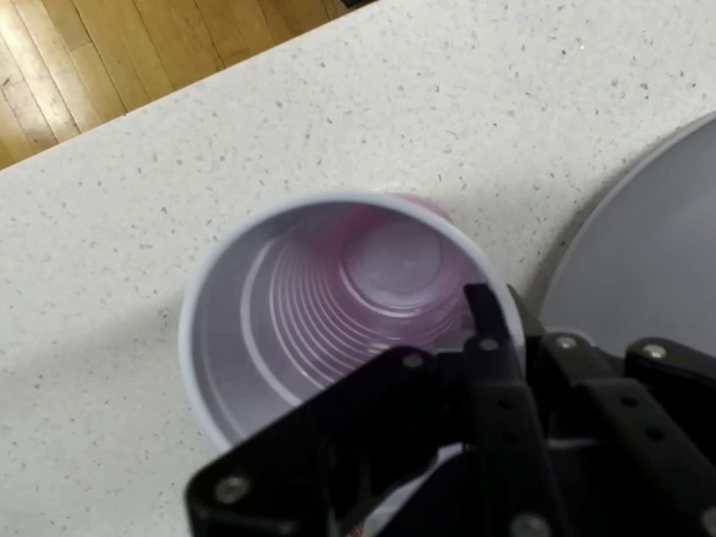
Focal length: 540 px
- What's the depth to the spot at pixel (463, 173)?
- 24.5 cm
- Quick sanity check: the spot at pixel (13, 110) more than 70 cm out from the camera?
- yes
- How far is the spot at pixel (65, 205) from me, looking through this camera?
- 28.3 cm
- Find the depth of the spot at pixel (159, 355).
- 30.0 cm
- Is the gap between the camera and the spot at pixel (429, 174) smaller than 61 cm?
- yes
